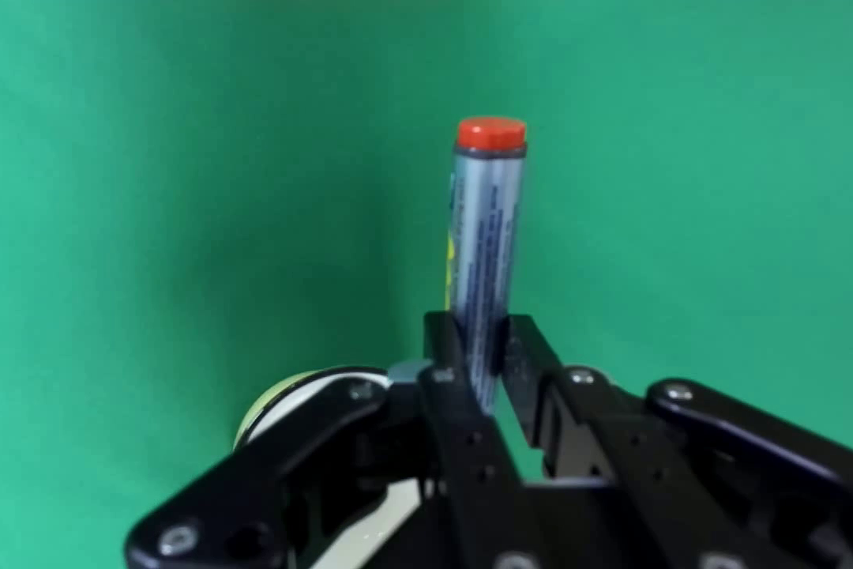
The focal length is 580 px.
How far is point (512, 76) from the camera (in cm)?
34.9
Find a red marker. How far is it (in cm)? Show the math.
Pixel: (490, 213)
Opposite edges: (448, 260), (510, 267)
Apparent size = sqrt((510 - 448)**2 + (267 - 260)**2) = 62 px
Physical size ~ 1.7 cm
Distance from the camera = focal length * physical size / apparent size = 580 * 1.7 / 62 = 15.9 cm
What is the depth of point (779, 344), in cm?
38.6
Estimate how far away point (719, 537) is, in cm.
7.4
